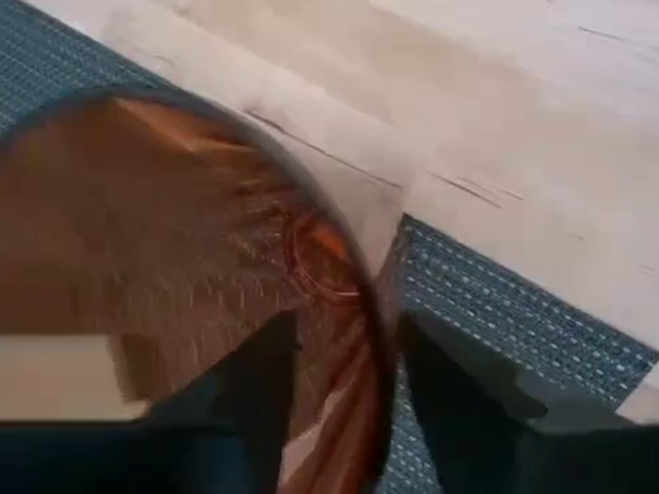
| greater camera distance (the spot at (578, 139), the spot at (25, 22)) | the spot at (25, 22) |
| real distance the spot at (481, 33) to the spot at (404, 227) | 4in |
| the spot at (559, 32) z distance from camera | 7in |
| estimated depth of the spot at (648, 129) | 7in |
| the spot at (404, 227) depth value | 8in |
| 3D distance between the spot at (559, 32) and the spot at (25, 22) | 12in |
